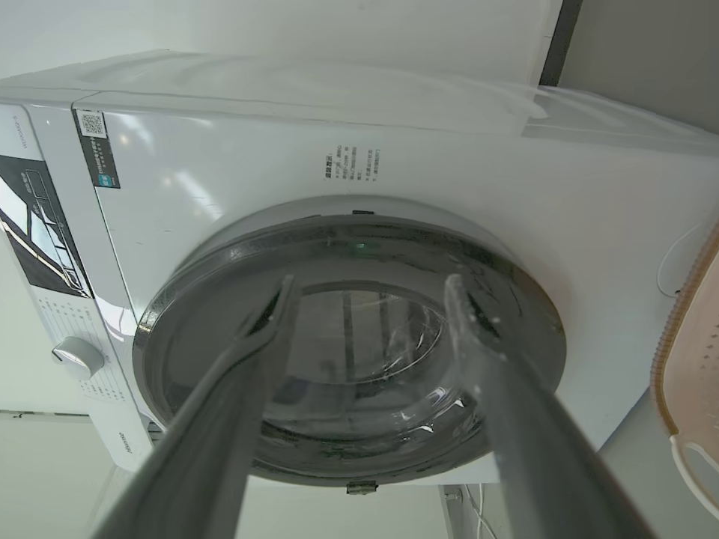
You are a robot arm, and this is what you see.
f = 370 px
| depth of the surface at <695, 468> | 382 millimeters. |
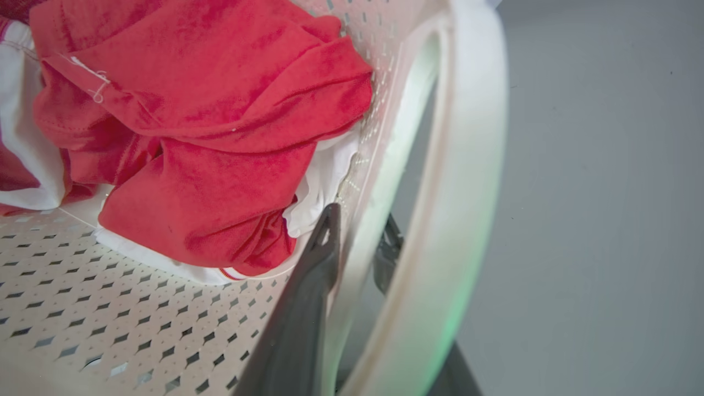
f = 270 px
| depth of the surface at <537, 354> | 387 millimeters. |
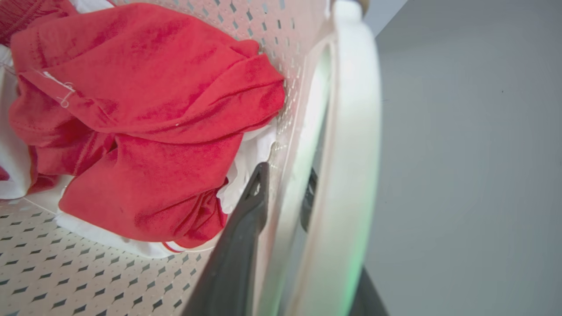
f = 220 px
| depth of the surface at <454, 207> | 419 millimeters. |
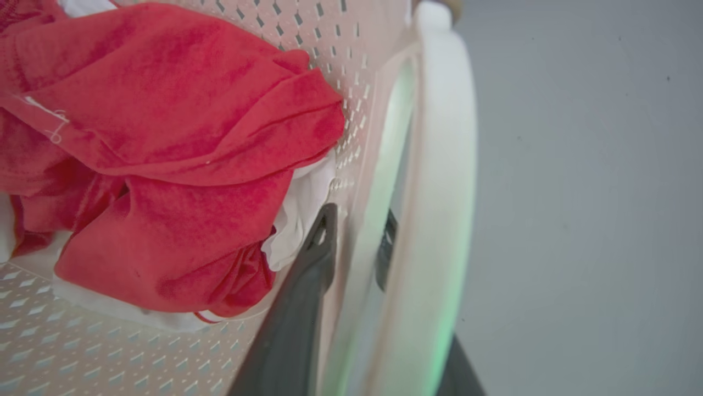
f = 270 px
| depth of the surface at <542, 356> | 278 millimeters. |
